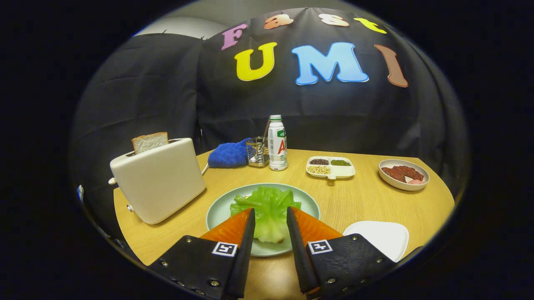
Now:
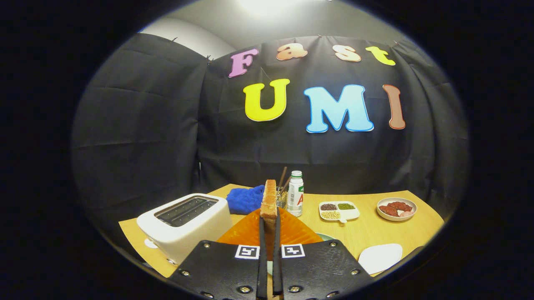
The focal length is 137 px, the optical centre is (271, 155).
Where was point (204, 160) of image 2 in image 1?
[204, 125]
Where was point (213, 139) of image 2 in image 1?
[210, 105]
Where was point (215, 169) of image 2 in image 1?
[213, 132]
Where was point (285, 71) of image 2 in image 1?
[273, 37]
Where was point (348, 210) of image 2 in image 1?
[342, 167]
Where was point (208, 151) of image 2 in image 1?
[207, 118]
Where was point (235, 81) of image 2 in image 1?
[227, 51]
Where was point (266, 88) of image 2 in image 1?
[255, 52]
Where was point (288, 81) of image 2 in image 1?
[275, 43]
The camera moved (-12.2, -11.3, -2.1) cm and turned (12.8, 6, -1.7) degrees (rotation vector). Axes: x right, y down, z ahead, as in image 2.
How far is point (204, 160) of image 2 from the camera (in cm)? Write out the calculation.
Match in image 1: (204, 125)
Lens distortion: too large to triangulate
Depth by eye ~ 105.0 cm
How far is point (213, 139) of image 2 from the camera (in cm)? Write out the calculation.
Match in image 1: (210, 105)
Lens distortion: too large to triangulate
Depth by eye ~ 98.7 cm
